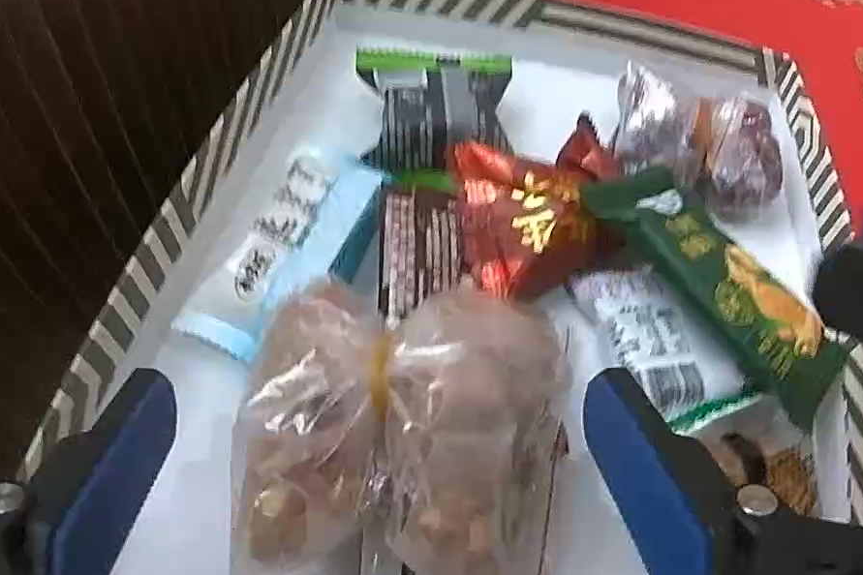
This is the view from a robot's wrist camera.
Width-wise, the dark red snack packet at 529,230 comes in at 3.7 centimetres.
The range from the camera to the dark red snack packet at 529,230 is 17.2 centimetres.
